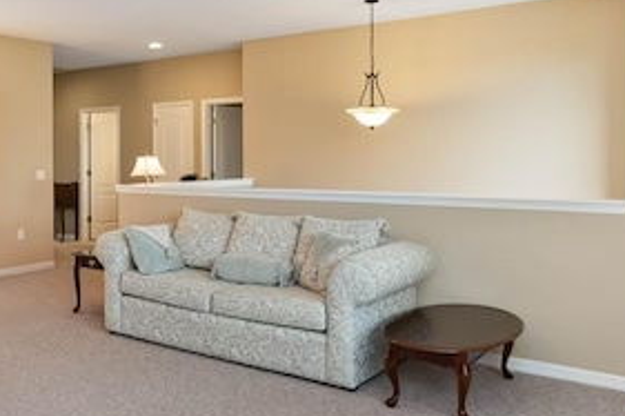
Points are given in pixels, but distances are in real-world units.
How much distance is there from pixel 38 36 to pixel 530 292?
5.53 metres

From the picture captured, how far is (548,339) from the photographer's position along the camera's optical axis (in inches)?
173

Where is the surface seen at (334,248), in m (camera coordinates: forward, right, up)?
(4.39, 0.11, -0.25)

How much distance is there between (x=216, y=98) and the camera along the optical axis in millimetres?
8368

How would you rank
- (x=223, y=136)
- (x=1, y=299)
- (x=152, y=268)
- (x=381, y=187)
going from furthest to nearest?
(x=223, y=136)
(x=381, y=187)
(x=1, y=299)
(x=152, y=268)

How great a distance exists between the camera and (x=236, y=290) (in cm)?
435

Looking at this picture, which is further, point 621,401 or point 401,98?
point 401,98

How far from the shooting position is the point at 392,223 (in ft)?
15.9

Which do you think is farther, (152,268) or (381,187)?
(381,187)

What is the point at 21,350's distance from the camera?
4.42m

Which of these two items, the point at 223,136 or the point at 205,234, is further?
the point at 223,136

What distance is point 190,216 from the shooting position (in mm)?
5262

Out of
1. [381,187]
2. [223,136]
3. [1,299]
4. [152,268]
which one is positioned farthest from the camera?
[223,136]

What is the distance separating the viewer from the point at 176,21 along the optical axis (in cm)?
637

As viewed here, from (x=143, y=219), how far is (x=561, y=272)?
345 centimetres

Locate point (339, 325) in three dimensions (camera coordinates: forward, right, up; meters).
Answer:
(3.92, 0.12, -0.66)

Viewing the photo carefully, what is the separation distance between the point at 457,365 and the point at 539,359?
3.64 ft

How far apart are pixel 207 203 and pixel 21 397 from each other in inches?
95.5

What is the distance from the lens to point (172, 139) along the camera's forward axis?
8744 mm

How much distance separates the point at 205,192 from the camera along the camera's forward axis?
18.8 ft

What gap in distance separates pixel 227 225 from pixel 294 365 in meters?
1.40

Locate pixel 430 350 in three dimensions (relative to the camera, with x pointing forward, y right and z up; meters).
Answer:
(3.52, 0.55, -0.70)

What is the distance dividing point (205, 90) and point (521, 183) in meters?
3.98
